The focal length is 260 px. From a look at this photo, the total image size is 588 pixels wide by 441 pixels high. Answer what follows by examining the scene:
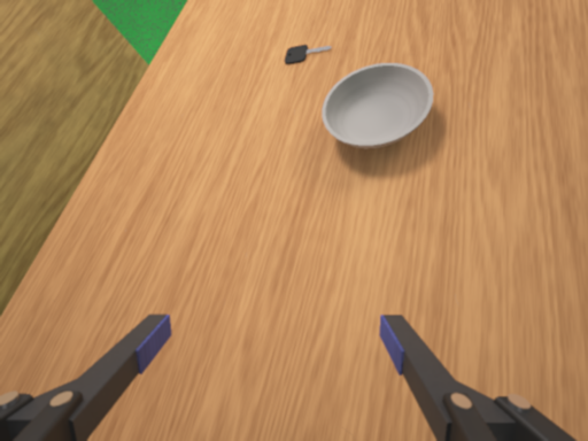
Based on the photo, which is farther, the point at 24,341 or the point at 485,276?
the point at 24,341

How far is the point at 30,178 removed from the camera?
0.482 metres

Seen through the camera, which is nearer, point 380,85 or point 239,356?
point 239,356

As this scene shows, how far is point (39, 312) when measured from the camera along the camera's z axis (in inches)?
10.83

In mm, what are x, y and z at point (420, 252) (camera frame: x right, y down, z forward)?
(87, 22, 180)

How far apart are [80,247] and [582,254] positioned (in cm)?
42.9

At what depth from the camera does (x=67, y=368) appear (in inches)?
9.31

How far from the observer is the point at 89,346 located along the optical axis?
0.782 ft

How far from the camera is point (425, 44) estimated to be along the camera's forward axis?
0.823 ft

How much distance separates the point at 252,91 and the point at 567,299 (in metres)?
0.321

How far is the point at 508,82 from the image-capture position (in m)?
0.209

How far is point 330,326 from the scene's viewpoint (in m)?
0.180

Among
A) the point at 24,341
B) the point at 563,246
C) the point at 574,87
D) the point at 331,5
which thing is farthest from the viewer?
the point at 331,5

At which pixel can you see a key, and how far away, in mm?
[301, 53], 299 mm

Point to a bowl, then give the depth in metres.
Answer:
(377, 105), 0.236 metres

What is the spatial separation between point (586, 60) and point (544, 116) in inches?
2.28

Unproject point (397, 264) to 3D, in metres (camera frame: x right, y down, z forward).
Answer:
(0.072, 0.030, 0.182)

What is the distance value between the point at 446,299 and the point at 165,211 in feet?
0.851

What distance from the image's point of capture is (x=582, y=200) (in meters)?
0.162
